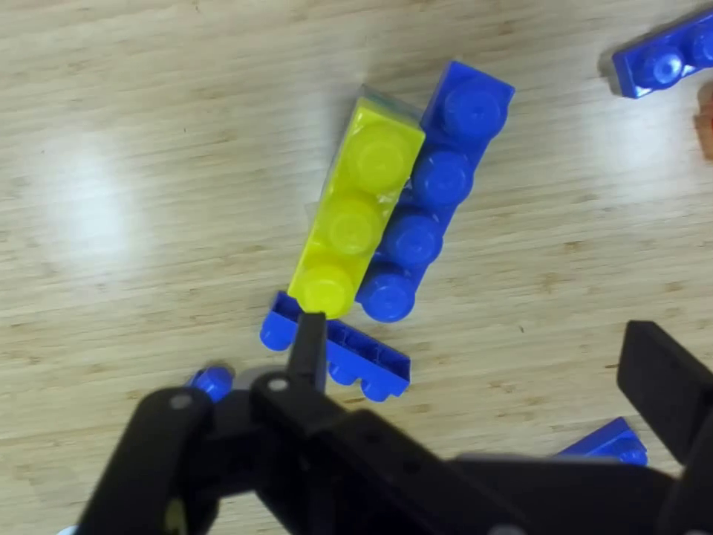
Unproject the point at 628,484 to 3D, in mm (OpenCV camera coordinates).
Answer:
(45, 36, 89)

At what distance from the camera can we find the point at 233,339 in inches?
18.28

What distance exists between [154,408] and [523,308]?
383 millimetres

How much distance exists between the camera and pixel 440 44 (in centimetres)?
37.2

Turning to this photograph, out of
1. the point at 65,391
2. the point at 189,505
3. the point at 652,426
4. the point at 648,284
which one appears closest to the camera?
the point at 189,505

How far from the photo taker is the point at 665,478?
0.288 feet

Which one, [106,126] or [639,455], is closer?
[106,126]

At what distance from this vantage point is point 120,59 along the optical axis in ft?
1.261

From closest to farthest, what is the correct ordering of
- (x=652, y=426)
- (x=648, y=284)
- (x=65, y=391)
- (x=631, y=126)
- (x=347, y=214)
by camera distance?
1. (x=652, y=426)
2. (x=347, y=214)
3. (x=631, y=126)
4. (x=648, y=284)
5. (x=65, y=391)

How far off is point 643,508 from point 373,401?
1.339 ft

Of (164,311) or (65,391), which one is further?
(65,391)

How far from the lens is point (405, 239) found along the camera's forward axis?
0.253 meters

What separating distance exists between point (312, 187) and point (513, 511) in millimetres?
358

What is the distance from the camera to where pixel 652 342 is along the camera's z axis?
0.458 ft

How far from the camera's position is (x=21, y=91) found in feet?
1.295

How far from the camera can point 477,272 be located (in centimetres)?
43.5

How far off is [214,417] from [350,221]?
5.40 inches

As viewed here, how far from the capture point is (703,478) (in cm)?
8.1

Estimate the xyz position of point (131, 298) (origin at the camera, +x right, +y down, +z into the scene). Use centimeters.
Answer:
(-18.3, 2.5, 45.3)

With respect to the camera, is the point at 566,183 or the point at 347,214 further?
the point at 566,183

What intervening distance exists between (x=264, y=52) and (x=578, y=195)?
0.827ft

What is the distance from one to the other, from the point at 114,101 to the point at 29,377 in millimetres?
257

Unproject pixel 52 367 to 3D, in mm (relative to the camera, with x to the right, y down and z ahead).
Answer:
(-261, 86, 480)
